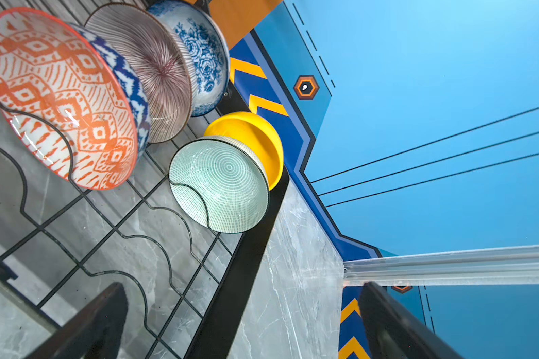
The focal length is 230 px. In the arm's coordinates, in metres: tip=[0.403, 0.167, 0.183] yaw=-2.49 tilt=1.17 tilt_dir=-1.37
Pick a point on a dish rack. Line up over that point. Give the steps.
Dish rack: pixel (22, 208)
Going straight down, the gripper lands at: (101, 297)
Gap right in the picture: about -0.073 m
Gap up in the picture: about 0.057 m
Picture right, in the arm's axes = (cos(yaw), sin(yaw)) = (cos(-2.49), sin(-2.49)) = (-0.795, -0.606)
Picture up, in the arm's axes = (-sin(yaw), cos(yaw)) = (0.606, -0.795)
Move = gap right * picture right + gap up * picture up = -0.073 * (-0.795, -0.606) + 0.057 * (0.606, -0.795) = (0.093, -0.001) m
Target = tip + move = (0.403, 0.167) + (0.093, -0.001) = (0.496, 0.166) m
Length of the move = sqrt(0.093^2 + (-0.001)^2) = 0.093 m
Already lined up (within 0.02 m)? 0.093 >= 0.02, so no
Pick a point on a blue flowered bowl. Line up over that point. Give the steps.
Blue flowered bowl: pixel (190, 23)
Going straight down, the gripper lands at: (101, 297)
Gap right in the picture: about -0.004 m
Gap up in the picture: about 0.268 m
Picture right, in the arm's axes = (cos(yaw), sin(yaw)) = (cos(-2.49), sin(-2.49)) = (-0.795, -0.606)
Picture up, in the arm's axes = (-sin(yaw), cos(yaw)) = (0.606, -0.795)
Move = gap right * picture right + gap up * picture up = -0.004 * (-0.795, -0.606) + 0.268 * (0.606, -0.795) = (0.166, -0.211) m
Target = tip + move = (0.403, 0.167) + (0.166, -0.211) = (0.569, -0.044) m
Length of the move = sqrt(0.166^2 + (-0.211)^2) = 0.268 m
Already lined up (within 0.02 m)? 0.268 >= 0.02, so no
